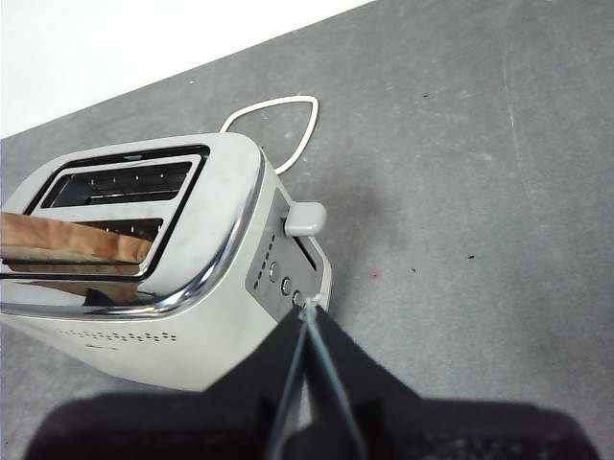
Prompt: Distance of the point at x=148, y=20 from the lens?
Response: 0.719 m.

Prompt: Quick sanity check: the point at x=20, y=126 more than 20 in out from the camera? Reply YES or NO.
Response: YES

